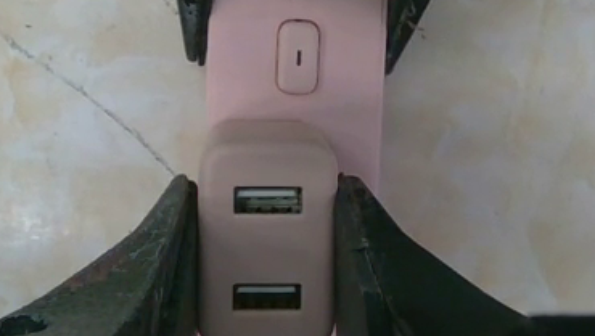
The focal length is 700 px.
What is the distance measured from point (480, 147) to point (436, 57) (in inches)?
1.20

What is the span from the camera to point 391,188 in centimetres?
21.1

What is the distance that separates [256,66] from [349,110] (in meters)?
0.025

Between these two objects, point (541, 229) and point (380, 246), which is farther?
point (541, 229)

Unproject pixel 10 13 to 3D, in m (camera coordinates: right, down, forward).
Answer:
(-0.081, -0.044, 0.193)

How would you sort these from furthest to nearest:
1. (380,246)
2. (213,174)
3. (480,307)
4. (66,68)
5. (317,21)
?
1. (66,68)
2. (317,21)
3. (213,174)
4. (380,246)
5. (480,307)

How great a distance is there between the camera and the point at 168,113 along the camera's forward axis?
7.93 inches

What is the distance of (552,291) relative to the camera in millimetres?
221

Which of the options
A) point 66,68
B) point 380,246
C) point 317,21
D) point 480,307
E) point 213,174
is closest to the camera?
point 480,307

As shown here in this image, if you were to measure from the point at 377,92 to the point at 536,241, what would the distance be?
83 millimetres

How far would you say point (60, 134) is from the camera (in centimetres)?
19.9

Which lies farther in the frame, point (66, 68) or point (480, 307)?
point (66, 68)

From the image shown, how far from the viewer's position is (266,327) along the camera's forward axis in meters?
0.130

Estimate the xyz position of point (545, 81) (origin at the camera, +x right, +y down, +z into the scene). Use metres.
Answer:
(0.076, -0.027, 0.211)

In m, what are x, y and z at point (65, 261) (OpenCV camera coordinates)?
(-0.067, 0.027, 0.205)

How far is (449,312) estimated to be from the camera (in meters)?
0.080

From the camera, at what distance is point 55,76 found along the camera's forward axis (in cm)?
19.7

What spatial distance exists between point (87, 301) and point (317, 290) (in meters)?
0.054

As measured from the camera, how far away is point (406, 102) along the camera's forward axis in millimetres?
208

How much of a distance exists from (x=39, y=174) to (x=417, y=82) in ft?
0.372

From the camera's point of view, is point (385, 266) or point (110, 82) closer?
point (385, 266)

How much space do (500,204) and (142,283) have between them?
0.150 metres

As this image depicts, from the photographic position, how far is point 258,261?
0.128 m
